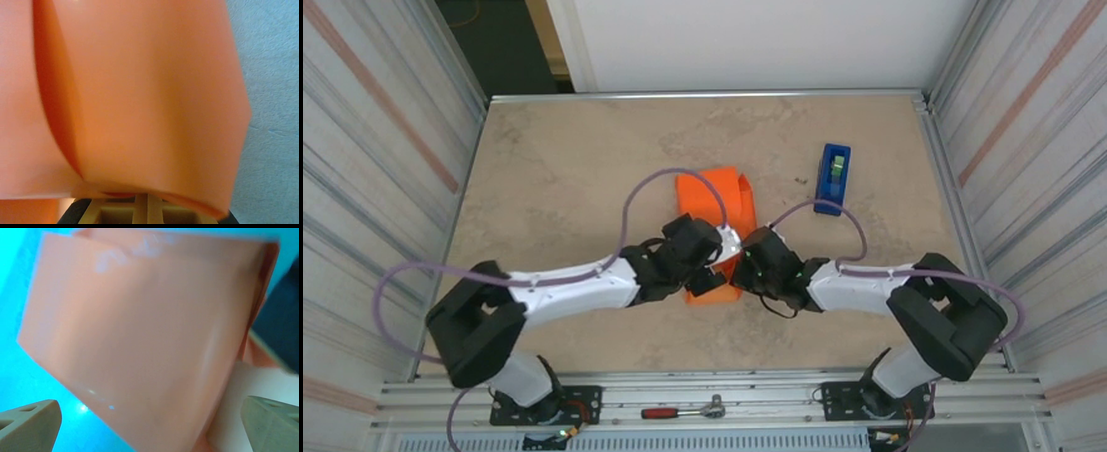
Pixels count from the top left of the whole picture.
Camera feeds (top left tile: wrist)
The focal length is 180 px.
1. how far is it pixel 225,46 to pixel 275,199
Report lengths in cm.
7.2 cm
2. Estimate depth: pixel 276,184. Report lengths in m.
0.078 m
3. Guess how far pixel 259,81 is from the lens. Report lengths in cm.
8.0 cm
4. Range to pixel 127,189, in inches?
2.9 in
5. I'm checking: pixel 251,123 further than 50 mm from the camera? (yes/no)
Yes
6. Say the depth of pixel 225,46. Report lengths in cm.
8.7 cm
